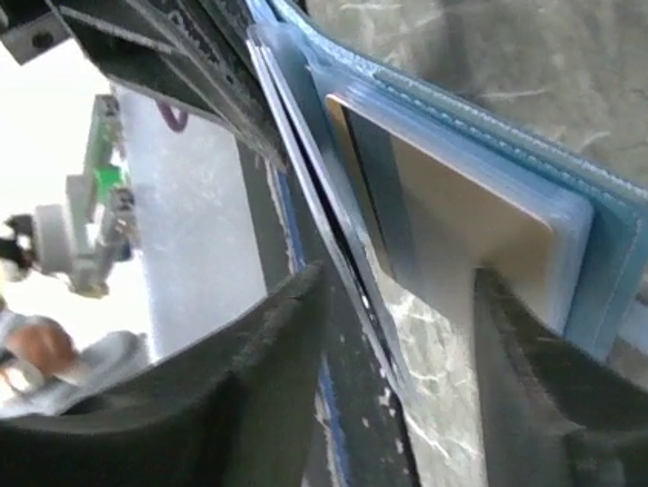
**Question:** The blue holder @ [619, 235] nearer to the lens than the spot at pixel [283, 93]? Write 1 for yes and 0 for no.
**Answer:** 1

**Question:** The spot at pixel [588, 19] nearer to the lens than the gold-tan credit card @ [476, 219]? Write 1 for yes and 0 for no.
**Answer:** 0

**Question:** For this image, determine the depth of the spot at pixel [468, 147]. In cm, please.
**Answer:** 12.2 centimeters

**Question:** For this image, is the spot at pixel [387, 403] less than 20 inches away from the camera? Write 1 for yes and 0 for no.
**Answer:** 1

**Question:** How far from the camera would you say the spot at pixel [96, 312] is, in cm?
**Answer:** 120.9 centimeters

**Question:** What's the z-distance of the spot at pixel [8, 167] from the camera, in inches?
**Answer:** 103.0 inches

